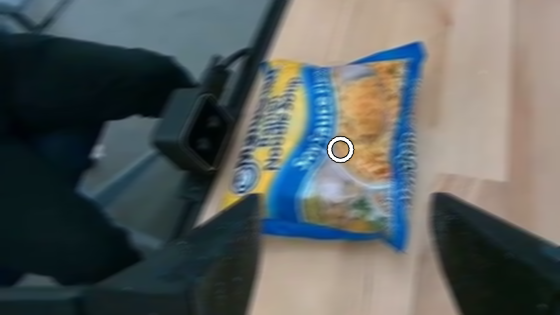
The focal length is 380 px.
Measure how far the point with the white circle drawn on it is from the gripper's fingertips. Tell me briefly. Close to 11.8 centimeters.
